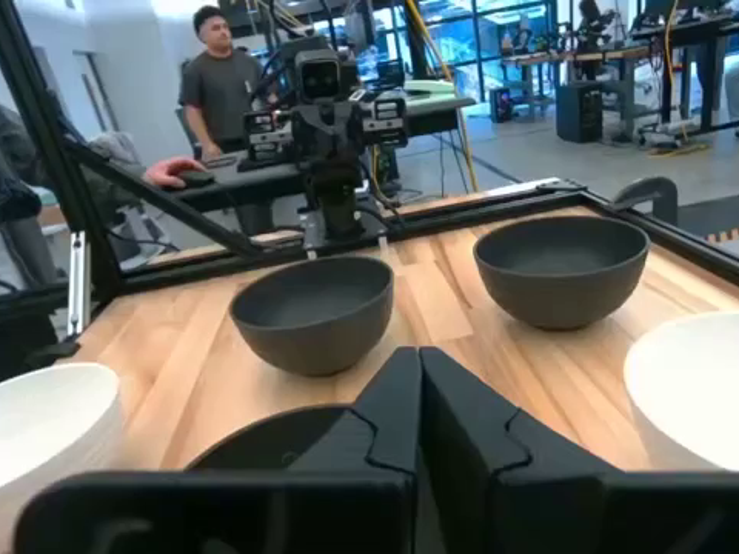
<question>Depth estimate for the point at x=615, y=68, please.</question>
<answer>It's roughly 413.1 centimeters from the lens.</answer>
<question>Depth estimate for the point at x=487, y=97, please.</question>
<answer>It's roughly 484.6 centimeters from the lens.</answer>
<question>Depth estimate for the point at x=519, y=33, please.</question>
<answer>It's roughly 452.6 centimeters from the lens.</answer>
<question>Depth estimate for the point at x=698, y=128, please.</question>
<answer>It's roughly 366.8 centimeters from the lens.</answer>
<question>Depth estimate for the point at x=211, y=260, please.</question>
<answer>It's roughly 79.5 centimeters from the lens.</answer>
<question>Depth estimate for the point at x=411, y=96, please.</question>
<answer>It's roughly 116.5 centimeters from the lens.</answer>
